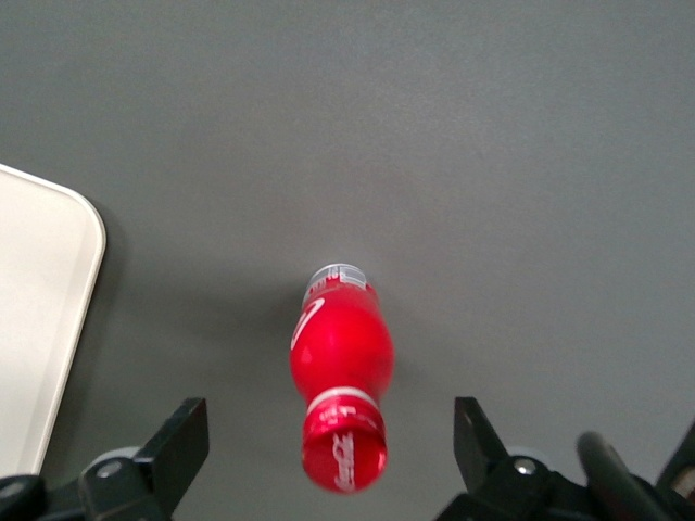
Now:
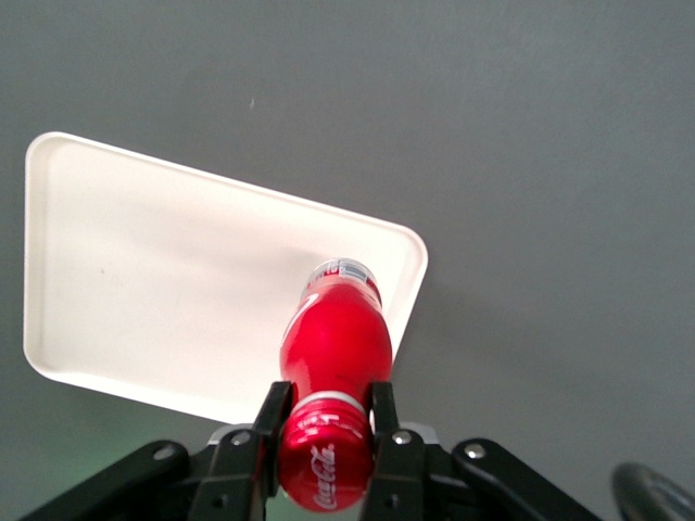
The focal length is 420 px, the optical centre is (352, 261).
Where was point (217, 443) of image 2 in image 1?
on the gripper
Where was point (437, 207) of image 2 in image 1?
[119, 158]
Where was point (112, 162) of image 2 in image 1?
out of view
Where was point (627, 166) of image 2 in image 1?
[375, 125]
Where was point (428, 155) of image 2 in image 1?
[103, 83]
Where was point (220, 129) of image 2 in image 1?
out of view
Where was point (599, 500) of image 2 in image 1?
out of view
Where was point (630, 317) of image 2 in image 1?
[398, 336]
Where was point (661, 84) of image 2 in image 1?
[408, 22]
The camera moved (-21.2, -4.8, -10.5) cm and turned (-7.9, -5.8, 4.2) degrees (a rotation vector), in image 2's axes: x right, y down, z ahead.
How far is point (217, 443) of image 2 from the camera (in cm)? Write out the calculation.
Same point in image 1: it moves with the camera, so can't triangulate
Depth ≈ 10.7 cm
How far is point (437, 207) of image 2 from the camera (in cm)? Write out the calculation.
Same point in image 1: (119, 158)
Lens distortion: small
Corrected for the turn = (119, 158) rotated by (7.9, 5.8, -4.2) degrees = (155, 117)
Parallax in x = 155 - 437 = -282 px
Pixels from centre = 155 - 352 = -197 px
Depth = (focal length × move right - pixels from centre × move ahead) / parallax = (420 × (-21.2) - (-197) × (-10.5)) / (-282) = (-8904 - 2068.5) / (-282) = -10972.5 / (-282) = 38.9 cm
